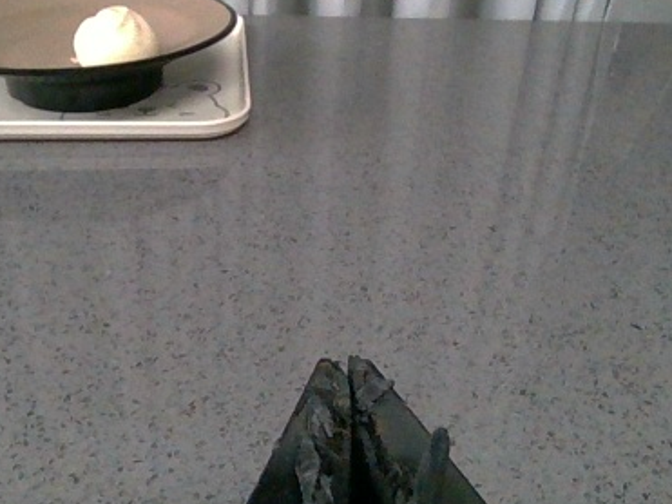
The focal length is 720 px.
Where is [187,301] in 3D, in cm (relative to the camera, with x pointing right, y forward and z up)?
(-6.5, 30.9, -2.1)

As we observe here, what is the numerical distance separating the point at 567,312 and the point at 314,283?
11.1 cm

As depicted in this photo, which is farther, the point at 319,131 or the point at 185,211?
the point at 319,131

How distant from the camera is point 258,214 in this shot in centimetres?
37.7

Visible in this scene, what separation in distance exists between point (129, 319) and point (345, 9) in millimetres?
516

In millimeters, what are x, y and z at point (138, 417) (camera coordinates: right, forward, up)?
(-70, 252, -58)

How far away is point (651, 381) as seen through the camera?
11.48 inches

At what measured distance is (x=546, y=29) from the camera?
703 mm

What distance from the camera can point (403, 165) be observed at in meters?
0.44

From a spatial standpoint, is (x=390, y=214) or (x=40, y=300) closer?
(x=40, y=300)

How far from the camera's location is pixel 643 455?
25.9cm

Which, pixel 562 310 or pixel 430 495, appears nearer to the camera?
pixel 430 495

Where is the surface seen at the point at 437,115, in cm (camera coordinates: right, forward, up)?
(7.0, 51.0, 9.6)

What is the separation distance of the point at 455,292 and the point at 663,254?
117mm

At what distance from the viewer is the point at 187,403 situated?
0.26 metres

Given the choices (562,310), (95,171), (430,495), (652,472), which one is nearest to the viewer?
(430,495)

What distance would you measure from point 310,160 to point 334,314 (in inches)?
5.94

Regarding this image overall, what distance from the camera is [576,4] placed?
747 millimetres

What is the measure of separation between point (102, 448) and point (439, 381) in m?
0.13

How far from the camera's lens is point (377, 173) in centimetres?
42.7

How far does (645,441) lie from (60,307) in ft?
0.76

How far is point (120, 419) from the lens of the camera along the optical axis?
0.25 m

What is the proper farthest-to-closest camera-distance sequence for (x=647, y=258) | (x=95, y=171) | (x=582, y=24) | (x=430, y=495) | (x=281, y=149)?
(x=582, y=24)
(x=281, y=149)
(x=95, y=171)
(x=647, y=258)
(x=430, y=495)
